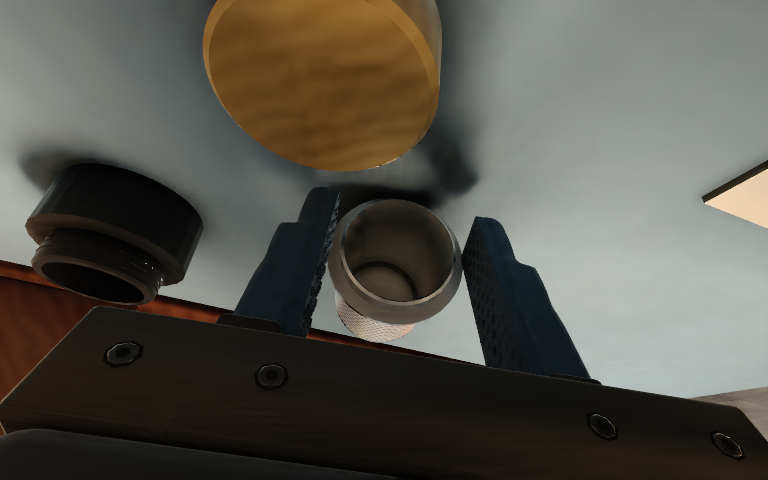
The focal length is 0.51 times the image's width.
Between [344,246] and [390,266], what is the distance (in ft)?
0.23

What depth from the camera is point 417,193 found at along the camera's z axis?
16.6 cm

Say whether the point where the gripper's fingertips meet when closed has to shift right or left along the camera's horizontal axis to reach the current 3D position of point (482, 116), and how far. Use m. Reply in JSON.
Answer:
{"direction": "right", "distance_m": 0.025}

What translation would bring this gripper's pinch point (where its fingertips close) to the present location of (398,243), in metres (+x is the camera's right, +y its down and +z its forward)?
(0.000, 0.007, 0.041)

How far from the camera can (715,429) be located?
0.214 feet

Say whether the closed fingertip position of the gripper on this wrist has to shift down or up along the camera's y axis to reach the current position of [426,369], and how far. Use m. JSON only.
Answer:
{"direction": "down", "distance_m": 0.026}

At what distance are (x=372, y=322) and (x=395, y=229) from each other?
0.04 metres

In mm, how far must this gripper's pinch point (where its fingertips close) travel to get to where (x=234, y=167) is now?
73

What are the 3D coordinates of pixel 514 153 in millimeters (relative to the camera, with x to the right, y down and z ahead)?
(46, -30, 141)

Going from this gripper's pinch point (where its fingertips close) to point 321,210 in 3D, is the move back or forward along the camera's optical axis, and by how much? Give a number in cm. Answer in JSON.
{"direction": "back", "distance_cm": 2.4}

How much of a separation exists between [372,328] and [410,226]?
0.155 feet

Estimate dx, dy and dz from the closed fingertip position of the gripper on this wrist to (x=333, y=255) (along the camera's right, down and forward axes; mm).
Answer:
(-27, 11, 3)

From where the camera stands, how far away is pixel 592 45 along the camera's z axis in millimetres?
106

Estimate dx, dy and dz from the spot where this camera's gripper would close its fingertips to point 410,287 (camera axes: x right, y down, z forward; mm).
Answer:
(7, 31, 60)

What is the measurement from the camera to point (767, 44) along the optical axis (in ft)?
0.33

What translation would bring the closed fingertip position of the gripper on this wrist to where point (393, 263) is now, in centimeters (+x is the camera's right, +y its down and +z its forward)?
(-0.2, 1.8, 6.2)

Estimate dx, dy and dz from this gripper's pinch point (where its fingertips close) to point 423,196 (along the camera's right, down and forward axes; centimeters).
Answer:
(0.9, -1.3, 1.5)

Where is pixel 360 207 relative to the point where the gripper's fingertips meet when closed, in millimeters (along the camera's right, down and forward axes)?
(-17, -8, 14)

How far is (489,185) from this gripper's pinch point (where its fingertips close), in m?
0.04

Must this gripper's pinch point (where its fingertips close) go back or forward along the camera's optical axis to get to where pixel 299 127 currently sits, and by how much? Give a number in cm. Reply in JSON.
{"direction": "back", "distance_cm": 4.3}
